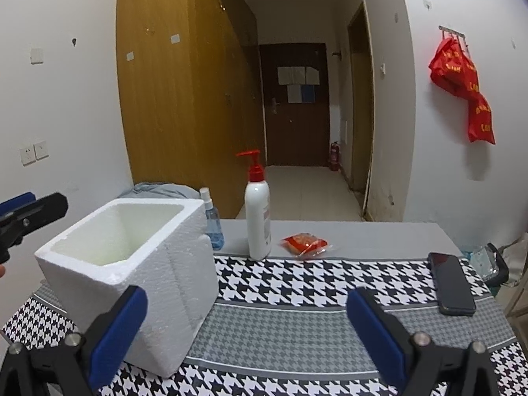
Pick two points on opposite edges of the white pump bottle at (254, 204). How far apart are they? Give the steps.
True size: about 4.4 cm
Edges: (244, 206), (269, 203)
Apparent size = sqrt((269 - 244)^2 + (206 - 203)^2) = 25 px
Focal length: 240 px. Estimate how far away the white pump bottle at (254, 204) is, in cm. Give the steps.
Depth = focal length * true size / apparent size = 240 * 4.4 / 25 = 42.2 cm
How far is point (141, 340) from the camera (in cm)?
19.9
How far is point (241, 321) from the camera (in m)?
0.32
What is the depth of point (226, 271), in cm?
42.9
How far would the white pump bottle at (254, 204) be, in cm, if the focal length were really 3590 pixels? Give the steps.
Depth = focal length * true size / apparent size = 3590 * 4.4 / 25 = 631.8 cm
